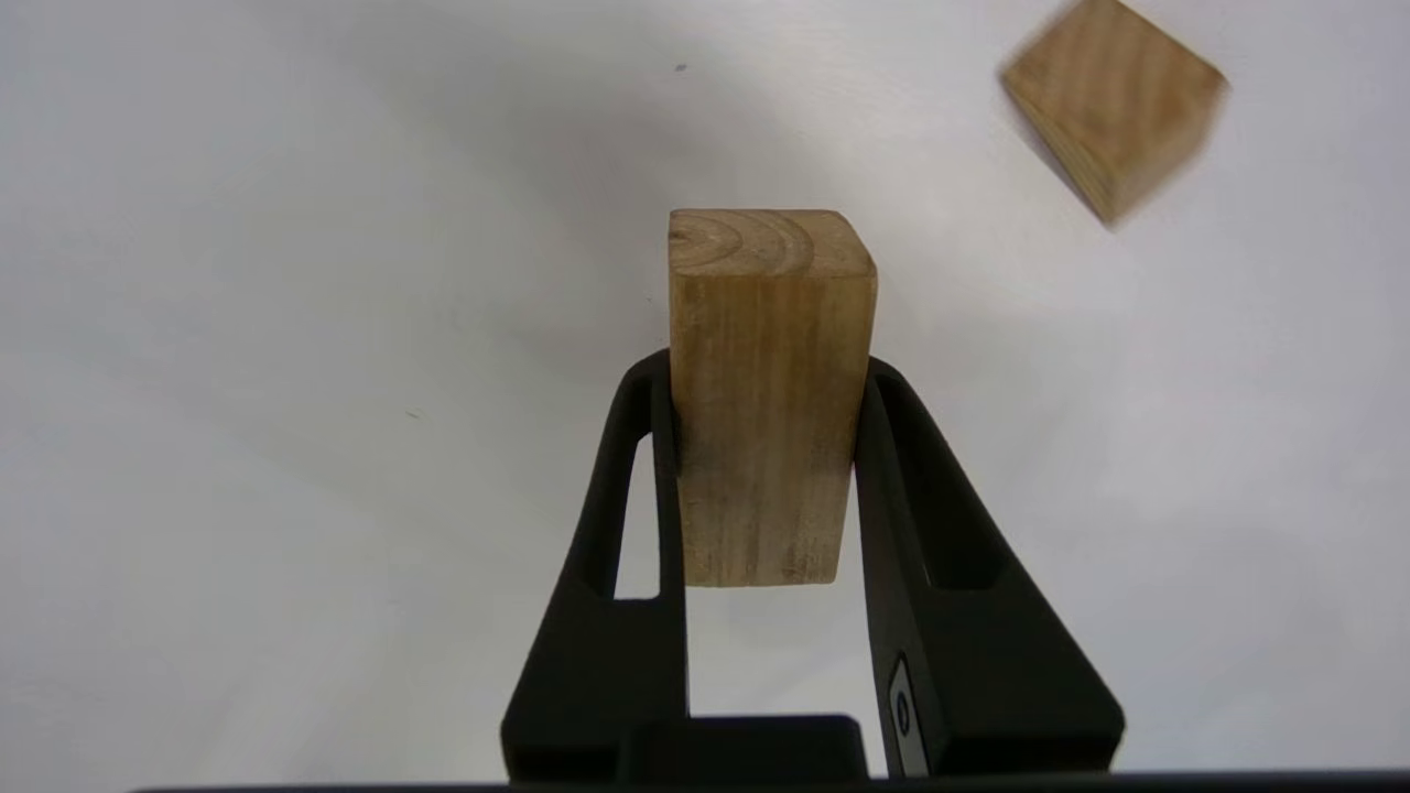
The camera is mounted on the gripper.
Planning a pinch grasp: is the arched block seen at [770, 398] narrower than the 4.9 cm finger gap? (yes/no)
yes
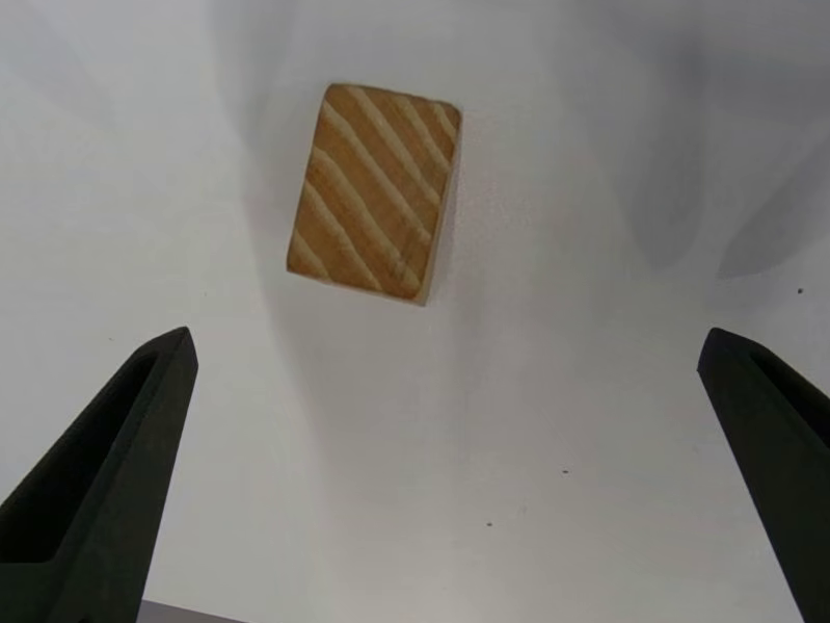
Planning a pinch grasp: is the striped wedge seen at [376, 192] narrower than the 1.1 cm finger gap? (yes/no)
no
